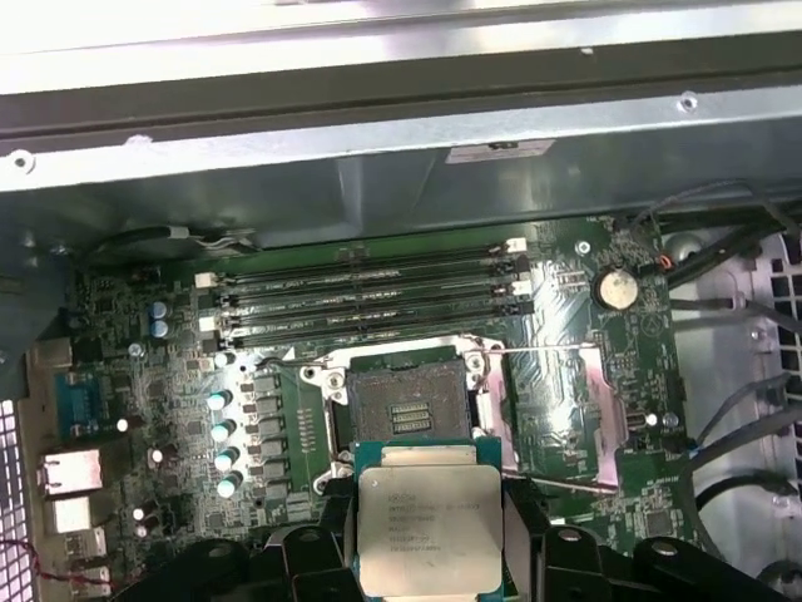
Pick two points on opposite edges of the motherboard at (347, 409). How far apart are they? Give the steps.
Physical size ≈ 30.7 cm
Opposite edges: (60, 437), (680, 378)
Apparent size = √((680 − 60)² + (437 − 378)²) = 623 px
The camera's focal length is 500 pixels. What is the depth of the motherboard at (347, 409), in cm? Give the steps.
Depth = focal length × physical size ÷ apparent size = 500 × 30.7 ÷ 623 = 24.6 cm
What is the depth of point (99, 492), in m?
0.220
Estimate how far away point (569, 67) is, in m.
0.104
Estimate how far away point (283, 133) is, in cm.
10.0
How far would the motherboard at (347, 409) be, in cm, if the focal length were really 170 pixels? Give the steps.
Depth = focal length × physical size ÷ apparent size = 170 × 30.7 ÷ 623 = 8.4 cm
